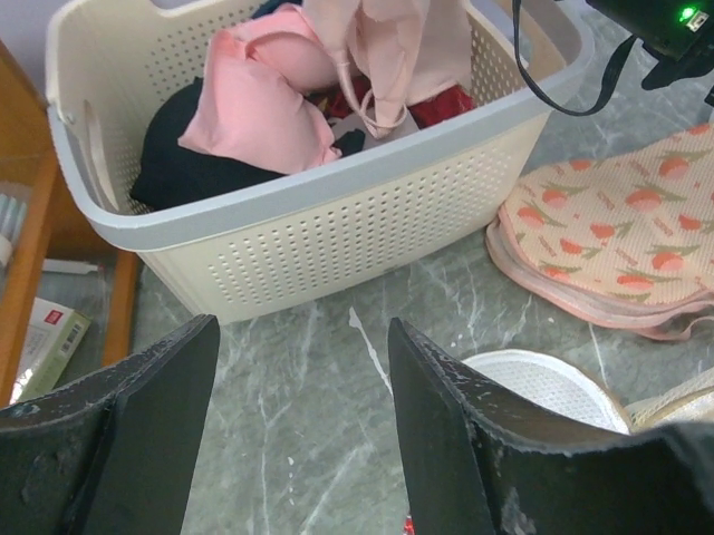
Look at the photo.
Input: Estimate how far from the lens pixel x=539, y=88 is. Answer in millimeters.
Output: Around 317 mm
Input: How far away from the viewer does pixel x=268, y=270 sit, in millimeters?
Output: Around 372 mm
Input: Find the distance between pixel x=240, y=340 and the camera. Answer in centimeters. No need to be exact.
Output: Around 44 cm
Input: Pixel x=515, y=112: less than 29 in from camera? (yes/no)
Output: Yes
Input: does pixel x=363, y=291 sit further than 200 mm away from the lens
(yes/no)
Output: Yes
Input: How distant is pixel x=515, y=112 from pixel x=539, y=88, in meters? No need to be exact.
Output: Around 0.02 m
